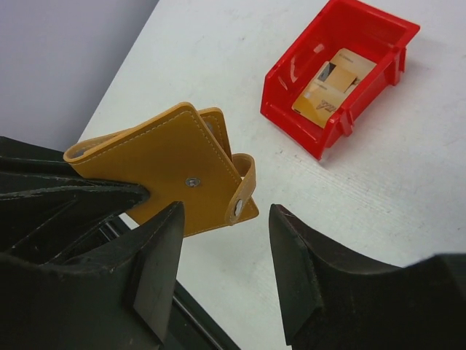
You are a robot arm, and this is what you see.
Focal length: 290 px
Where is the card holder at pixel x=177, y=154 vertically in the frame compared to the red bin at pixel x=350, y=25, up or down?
down
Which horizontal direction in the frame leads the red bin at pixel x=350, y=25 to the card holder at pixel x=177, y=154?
left
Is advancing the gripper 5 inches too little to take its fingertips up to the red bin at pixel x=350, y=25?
yes
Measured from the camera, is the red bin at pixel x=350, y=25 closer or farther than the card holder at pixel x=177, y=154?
farther
